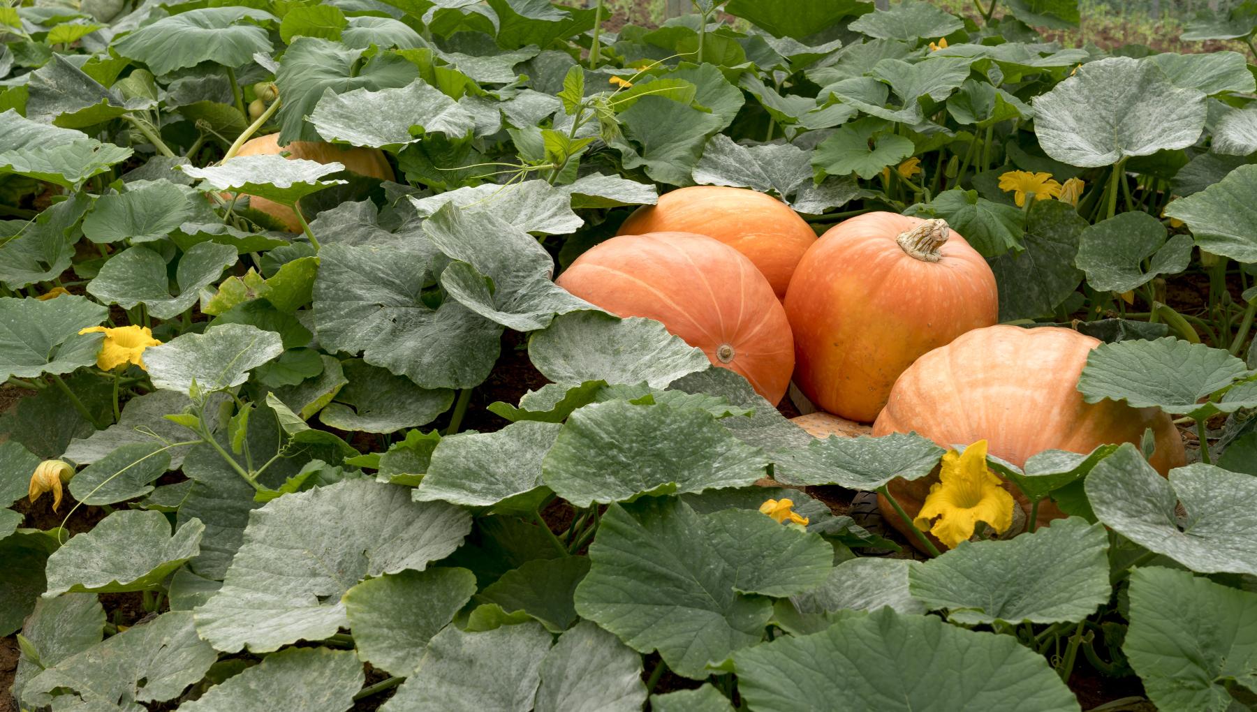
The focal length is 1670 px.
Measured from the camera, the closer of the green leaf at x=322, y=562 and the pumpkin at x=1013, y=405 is the green leaf.
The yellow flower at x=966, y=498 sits 1.85 m from the camera.
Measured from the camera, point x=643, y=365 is 2.08 m away.
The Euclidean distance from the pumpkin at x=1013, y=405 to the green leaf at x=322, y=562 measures 0.88 m.
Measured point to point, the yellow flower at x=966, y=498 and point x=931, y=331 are 0.55 m apart.
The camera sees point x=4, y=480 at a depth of 2.08 m.
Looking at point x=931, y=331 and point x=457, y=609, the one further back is point x=931, y=331.
